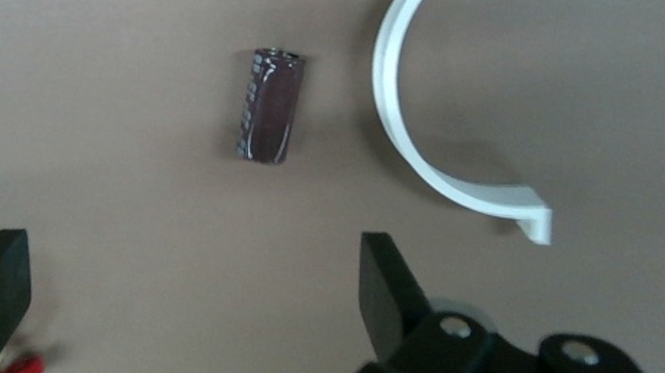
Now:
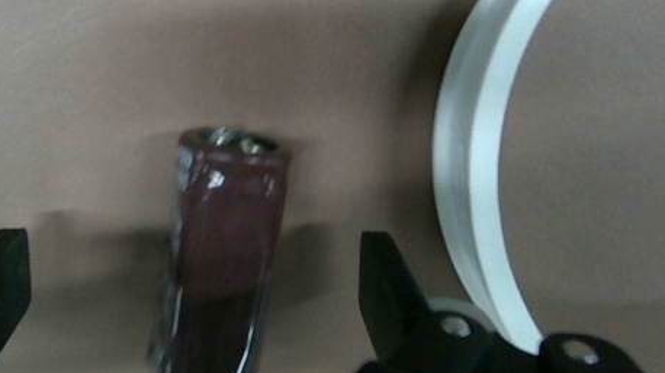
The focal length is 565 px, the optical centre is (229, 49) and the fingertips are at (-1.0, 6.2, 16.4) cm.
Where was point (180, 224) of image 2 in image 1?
[255, 87]
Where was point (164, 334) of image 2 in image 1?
[245, 137]
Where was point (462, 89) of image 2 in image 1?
[384, 36]
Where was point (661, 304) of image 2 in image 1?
[483, 143]
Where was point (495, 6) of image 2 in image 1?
out of view
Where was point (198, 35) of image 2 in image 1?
[263, 4]
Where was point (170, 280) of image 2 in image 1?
[249, 112]
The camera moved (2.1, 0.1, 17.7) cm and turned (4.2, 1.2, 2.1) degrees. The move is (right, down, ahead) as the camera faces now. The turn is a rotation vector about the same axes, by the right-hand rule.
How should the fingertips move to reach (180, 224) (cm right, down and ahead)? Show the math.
Match in image 1: (255, 87)
Lens distortion: small
Corrected for the turn = (255, 87) rotated by (-4.2, -1.2, -2.1) degrees = (245, 128)
Shift in y = 128 - 224 = -96 px
Pixels from centre = 128 - 49 = 79 px
Depth = (focal length · move down - pixels from centre · move ahead) / shift = (565 · 0.1 - 79 · 17.7) / (-96) = (56.5 - 1398.3) / (-96) = -1341.8 / (-96) = 14.0 cm
Right of the camera = (x - centre x) · depth / focal length = (180 - 229) · 14.0 / 565 = -1.2 cm
Down from the camera = (y - centre y) · depth / focal length = (224 - 49) · 14.0 / 565 = 4.3 cm
Offset = (right, down, depth) - fingertips = (-1.2, 4.3, 14.0) - (-1.0, 6.2, 16.4) = (-0.2, -1.9, -2.4) cm
Between the fingers? no
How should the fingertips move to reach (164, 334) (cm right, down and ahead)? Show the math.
Match in image 1: (245, 137)
Lens distortion: small
Corrected for the turn = (245, 137) rotated by (-4.2, -1.2, -2.1) degrees = (237, 179)
Shift in y = 179 - 334 = -155 px
Pixels from centre = 179 - 49 = 130 px
Depth = (focal length · move down - pixels from centre · move ahead) / shift = (565 · 0.1 - 130 · 17.7) / (-155) = (56.5 - 2301) / (-155) = -2244.5 / (-155) = 14.5 cm
Right of the camera = (x - centre x) · depth / focal length = (164 - 229) · 14.5 / 565 = -1.7 cm
Down from the camera = (y - centre y) · depth / focal length = (334 - 49) · 14.5 / 565 = 7.3 cm
Offset = (right, down, depth) - fingertips = (-1.7, 7.3, 14.5) - (-1.0, 6.2, 16.4) = (-0.7, 1.1, -1.9) cm
Between the fingers? yes
